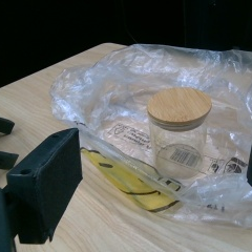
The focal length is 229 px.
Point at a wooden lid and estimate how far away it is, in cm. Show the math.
Position in the image: (179, 107)
Endpoints: (147, 108), (210, 108)
Size in pixels = 210 − 147 = 63 px
Actual size ≈ 6.4 cm
Distance from the camera = focal length × actual size ÷ size in pixels = 229 × 6.4 ÷ 63 = 23.3 cm
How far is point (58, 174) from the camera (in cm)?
7.7
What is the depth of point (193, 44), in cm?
176.9
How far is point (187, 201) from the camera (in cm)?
20.0
